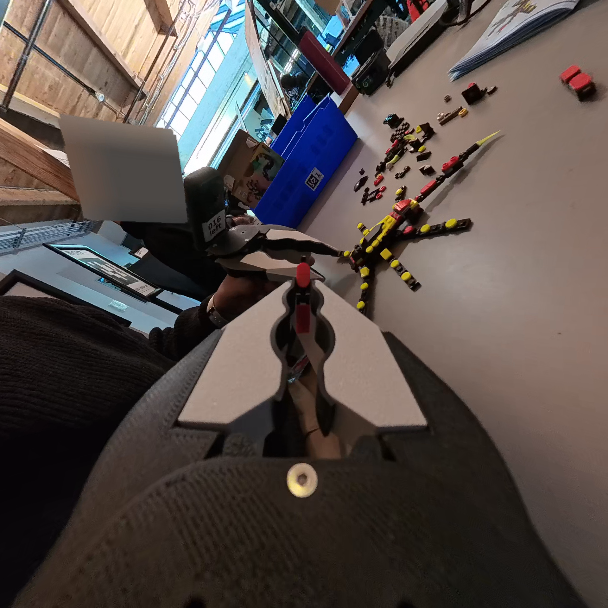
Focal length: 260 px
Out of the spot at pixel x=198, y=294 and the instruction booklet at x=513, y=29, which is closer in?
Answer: the instruction booklet at x=513, y=29
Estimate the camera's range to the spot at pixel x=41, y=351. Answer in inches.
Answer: 9.6 inches
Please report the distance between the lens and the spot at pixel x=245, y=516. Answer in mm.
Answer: 45 millimeters
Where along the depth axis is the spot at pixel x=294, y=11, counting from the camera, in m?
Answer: 4.250 meters
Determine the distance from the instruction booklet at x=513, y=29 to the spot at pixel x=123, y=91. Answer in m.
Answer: 6.848 meters
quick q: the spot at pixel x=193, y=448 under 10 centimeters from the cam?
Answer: yes
